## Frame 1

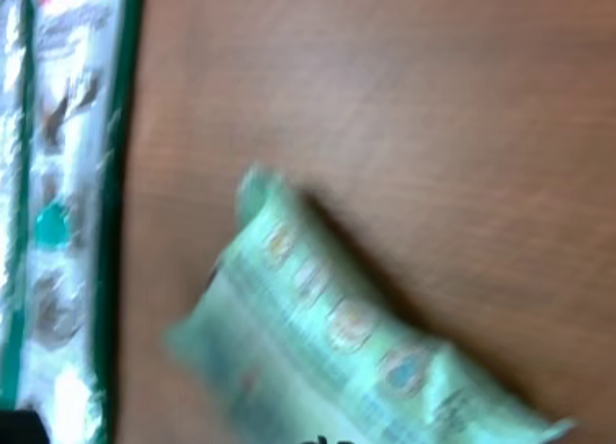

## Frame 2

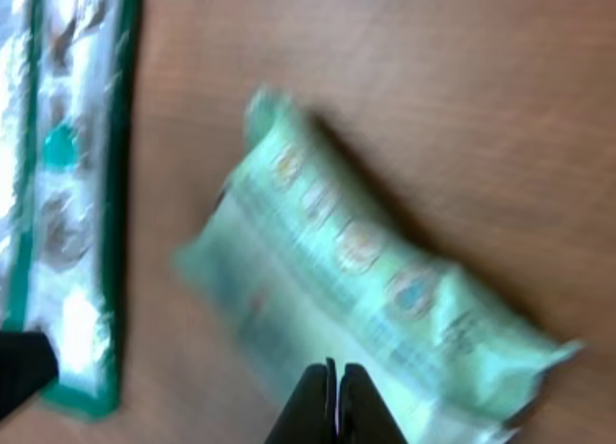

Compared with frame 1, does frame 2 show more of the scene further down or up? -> down
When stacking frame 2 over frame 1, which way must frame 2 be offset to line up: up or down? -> down
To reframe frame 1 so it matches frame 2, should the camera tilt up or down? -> down
